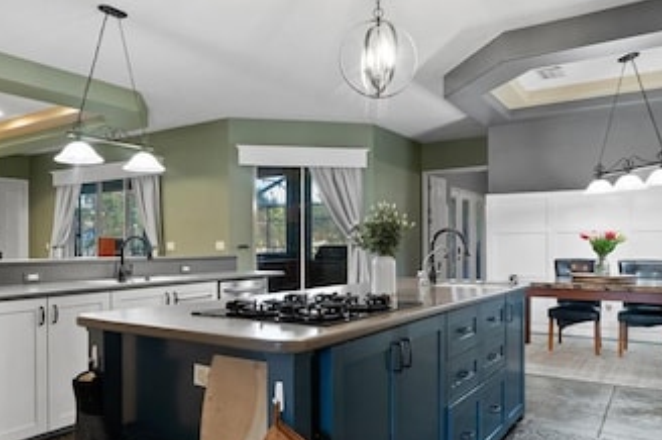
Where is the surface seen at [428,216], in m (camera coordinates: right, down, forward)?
(1.51, -0.02, 8.24)

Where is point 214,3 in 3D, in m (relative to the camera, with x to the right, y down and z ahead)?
(-0.81, -1.48, 3.70)

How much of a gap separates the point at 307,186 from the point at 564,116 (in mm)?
3353

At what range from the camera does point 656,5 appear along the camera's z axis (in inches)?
150

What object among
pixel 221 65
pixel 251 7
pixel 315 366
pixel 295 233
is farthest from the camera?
pixel 295 233

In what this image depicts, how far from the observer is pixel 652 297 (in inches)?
184

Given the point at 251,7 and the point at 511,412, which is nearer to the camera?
the point at 511,412

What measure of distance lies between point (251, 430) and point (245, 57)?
150 inches

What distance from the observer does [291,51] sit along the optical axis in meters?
4.58

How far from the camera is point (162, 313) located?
195cm

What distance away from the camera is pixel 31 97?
16.5 ft

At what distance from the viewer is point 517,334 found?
3.22 meters

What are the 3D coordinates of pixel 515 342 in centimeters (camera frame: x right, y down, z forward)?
(112, 75, 319)

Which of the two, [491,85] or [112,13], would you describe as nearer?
[112,13]

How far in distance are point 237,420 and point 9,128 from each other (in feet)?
24.1

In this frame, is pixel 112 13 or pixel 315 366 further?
pixel 112 13

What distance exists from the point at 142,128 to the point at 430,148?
4.32 m

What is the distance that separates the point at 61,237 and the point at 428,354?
26.2ft

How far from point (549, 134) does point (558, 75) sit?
1258mm

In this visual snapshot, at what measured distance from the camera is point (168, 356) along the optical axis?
1.75 meters

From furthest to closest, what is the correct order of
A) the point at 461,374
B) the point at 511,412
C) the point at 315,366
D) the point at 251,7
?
the point at 251,7 > the point at 511,412 > the point at 461,374 > the point at 315,366

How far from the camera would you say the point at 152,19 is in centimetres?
393

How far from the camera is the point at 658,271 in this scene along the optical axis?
556 cm
